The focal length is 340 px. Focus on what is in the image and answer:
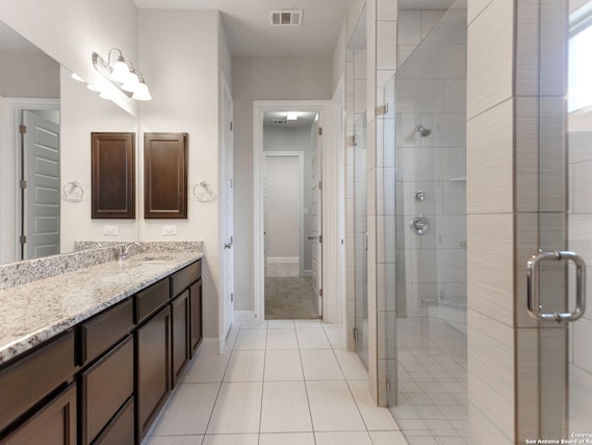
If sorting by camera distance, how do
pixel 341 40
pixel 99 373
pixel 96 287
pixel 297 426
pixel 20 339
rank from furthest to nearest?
pixel 341 40 → pixel 297 426 → pixel 96 287 → pixel 99 373 → pixel 20 339

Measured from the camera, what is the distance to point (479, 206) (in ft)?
3.38

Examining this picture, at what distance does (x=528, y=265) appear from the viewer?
84 cm

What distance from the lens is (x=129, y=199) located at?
2619mm

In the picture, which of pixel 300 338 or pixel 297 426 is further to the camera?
pixel 300 338

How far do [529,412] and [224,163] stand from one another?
2.61 meters

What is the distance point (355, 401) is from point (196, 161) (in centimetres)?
210

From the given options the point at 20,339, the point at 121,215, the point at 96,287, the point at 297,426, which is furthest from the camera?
the point at 121,215

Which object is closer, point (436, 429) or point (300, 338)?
point (436, 429)

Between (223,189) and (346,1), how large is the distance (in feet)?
6.02

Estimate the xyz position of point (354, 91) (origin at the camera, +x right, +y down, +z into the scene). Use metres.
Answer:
(0.48, -1.09, 2.85)

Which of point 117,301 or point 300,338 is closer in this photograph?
point 117,301

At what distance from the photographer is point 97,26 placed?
7.17 feet

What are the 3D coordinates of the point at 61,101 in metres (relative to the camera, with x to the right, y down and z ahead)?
(-1.29, -0.67, 1.82)

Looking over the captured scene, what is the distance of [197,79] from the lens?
9.01 feet

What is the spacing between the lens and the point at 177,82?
2.74 metres

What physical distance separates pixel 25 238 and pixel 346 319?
2.30m

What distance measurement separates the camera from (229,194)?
330 cm

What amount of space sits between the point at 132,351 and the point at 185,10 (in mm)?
2624

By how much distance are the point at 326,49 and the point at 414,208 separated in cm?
244

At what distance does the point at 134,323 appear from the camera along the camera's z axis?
4.79 ft

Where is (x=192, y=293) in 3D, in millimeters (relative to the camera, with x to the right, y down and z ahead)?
(-749, 514, 2435)

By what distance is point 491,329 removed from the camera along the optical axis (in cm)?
97
